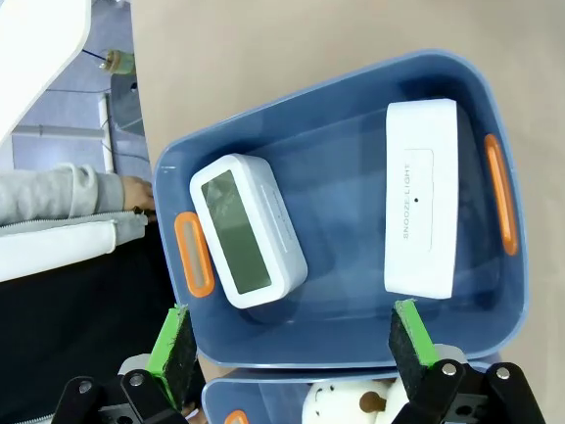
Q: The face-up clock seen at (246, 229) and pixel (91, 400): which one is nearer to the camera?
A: Looks like pixel (91, 400).
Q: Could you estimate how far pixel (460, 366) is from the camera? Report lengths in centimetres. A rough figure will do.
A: About 9 cm.
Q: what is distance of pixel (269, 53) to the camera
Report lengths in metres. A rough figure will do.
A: The camera is 0.35 m from pixel (269, 53).
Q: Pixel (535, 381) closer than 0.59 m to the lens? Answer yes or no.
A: Yes.
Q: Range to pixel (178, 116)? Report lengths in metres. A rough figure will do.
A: 0.41 m or so.
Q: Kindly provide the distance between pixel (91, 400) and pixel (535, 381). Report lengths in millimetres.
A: It comes to 364 mm.
